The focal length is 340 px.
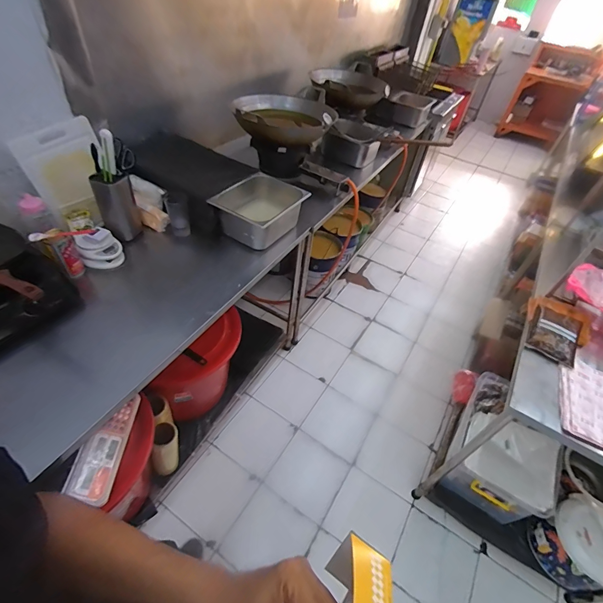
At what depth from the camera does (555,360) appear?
103.6 centimetres

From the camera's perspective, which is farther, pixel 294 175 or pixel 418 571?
pixel 294 175

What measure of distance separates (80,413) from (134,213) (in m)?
0.633

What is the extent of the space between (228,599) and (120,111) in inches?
62.95

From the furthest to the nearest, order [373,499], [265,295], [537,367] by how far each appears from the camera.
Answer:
[265,295] > [373,499] > [537,367]

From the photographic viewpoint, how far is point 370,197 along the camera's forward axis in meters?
2.448

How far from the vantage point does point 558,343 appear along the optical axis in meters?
1.053

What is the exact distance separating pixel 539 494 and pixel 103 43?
210.5 cm

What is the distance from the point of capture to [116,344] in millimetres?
984

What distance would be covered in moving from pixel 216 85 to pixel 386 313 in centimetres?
164.7

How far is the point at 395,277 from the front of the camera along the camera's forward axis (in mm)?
2553

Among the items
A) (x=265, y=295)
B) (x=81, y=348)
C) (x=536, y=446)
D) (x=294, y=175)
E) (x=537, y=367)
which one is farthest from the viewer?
(x=265, y=295)

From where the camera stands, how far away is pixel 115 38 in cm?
117.0

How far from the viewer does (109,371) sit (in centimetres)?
99.1

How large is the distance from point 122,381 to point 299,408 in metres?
0.927

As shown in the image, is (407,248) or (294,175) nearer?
(294,175)

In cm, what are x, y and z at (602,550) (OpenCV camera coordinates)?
(97.3, 80.7, 110.5)

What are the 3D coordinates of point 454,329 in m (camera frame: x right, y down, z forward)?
(1.011, 0.186, 2.262)

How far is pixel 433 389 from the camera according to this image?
6.399 ft

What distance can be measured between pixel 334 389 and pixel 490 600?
3.334 feet

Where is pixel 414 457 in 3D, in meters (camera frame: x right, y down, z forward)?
(0.539, 0.743, 1.625)

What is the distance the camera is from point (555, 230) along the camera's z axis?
1.697 meters

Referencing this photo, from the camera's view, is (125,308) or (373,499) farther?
(373,499)
